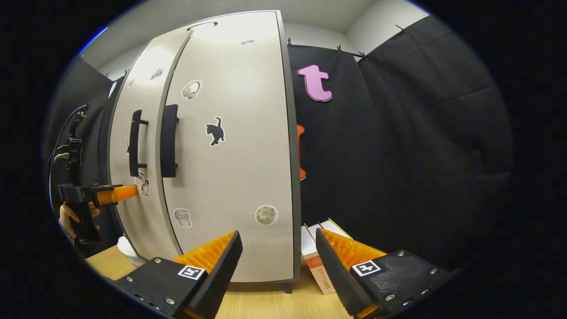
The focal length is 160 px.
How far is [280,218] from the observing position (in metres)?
0.318

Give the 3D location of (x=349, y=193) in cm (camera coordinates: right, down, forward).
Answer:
(38.1, 22.1, 84.3)

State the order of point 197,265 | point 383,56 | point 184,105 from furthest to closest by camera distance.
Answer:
point 383,56 > point 184,105 > point 197,265

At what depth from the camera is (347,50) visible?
98.9 cm

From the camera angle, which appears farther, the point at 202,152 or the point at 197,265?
the point at 202,152

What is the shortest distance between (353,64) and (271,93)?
1101mm

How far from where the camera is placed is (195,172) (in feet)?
0.953

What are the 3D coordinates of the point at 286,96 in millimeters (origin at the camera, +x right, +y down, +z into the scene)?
(8, -157, 328)

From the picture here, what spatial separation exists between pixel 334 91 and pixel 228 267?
107.3cm

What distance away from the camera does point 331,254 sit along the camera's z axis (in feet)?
0.322

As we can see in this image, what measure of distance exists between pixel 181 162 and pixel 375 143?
0.996 m

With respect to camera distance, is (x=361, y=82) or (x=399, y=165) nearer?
(x=399, y=165)

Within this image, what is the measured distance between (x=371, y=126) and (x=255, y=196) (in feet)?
2.978

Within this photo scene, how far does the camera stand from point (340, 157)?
85.9 cm

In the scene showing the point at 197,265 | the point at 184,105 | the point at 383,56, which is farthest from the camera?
the point at 383,56

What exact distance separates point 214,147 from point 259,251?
28.3cm

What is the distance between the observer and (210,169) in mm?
296

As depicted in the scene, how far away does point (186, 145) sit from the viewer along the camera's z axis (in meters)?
0.288

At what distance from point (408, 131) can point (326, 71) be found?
695 mm

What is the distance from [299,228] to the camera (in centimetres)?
33.1

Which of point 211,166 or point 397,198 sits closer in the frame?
point 211,166

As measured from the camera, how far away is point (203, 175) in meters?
0.293

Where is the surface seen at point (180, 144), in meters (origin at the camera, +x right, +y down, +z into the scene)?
(-0.219, -0.035, 0.285)
